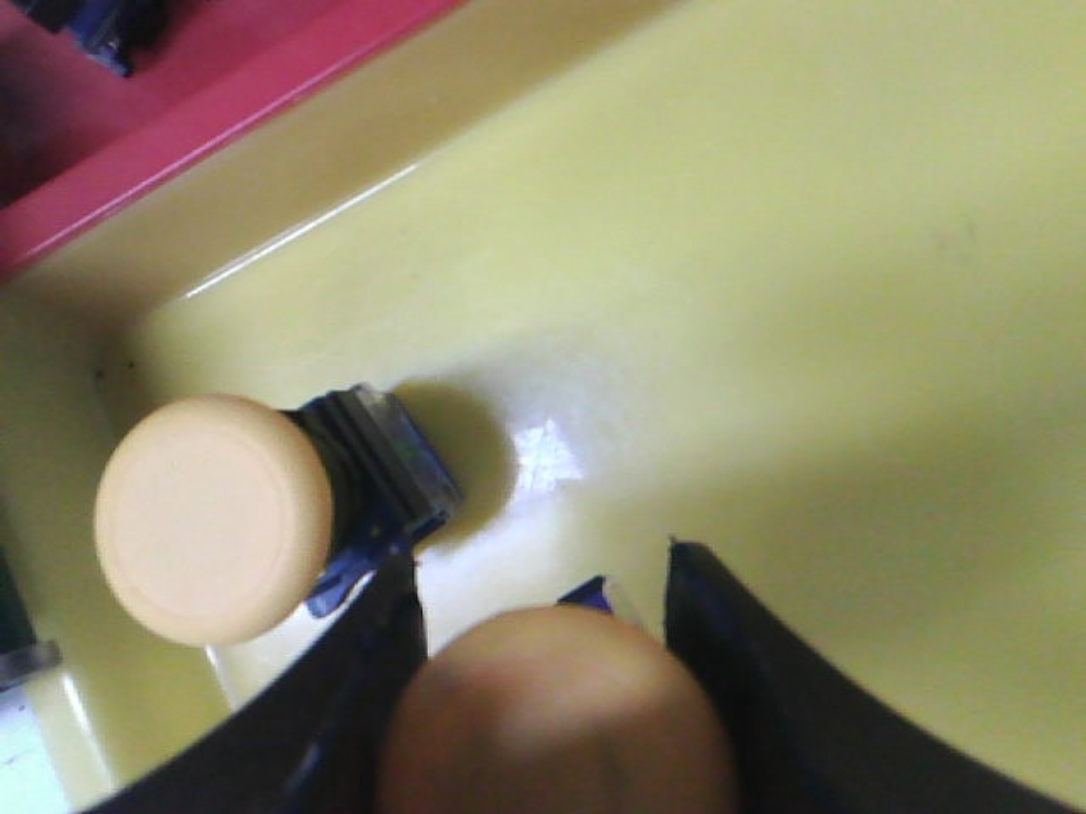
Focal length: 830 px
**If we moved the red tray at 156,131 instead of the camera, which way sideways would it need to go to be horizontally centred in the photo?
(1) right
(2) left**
1

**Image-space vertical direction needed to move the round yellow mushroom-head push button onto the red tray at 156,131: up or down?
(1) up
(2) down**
1

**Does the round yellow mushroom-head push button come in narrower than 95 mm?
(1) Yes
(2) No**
1

